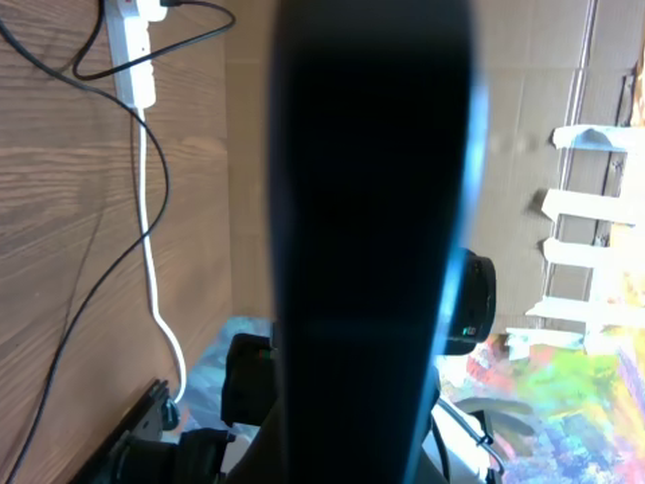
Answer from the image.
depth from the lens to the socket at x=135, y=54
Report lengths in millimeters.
About 534 mm.
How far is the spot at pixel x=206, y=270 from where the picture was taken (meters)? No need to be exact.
0.89 m, roughly.
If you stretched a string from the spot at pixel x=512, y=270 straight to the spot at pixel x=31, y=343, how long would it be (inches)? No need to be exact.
Best guess: 37 in.
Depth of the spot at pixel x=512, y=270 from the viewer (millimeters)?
Close to 1028 mm.
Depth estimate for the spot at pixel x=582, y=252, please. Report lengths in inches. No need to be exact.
Looks like 39 in.
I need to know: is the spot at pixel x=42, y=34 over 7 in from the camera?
Yep.
